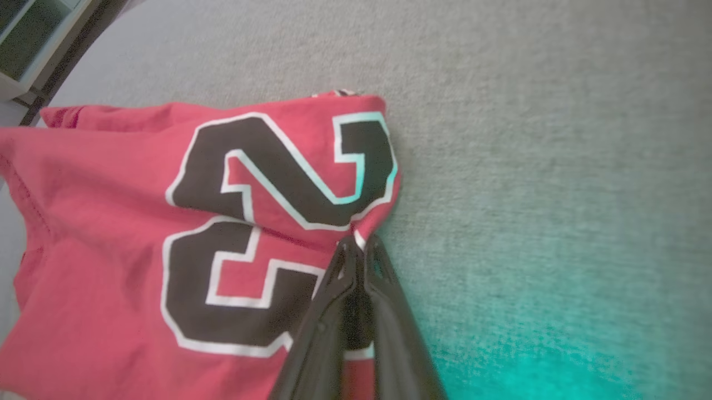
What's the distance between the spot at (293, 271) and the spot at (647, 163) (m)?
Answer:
About 0.108m.
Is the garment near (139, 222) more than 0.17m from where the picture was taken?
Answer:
No.
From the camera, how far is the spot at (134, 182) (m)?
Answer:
About 0.098m.
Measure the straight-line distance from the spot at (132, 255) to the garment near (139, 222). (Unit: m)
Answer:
About 0.012m.
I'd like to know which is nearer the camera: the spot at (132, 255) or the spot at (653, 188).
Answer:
The spot at (653, 188).
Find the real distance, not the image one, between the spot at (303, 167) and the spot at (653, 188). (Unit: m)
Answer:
About 0.100m.
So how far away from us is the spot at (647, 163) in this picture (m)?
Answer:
About 0.074m.
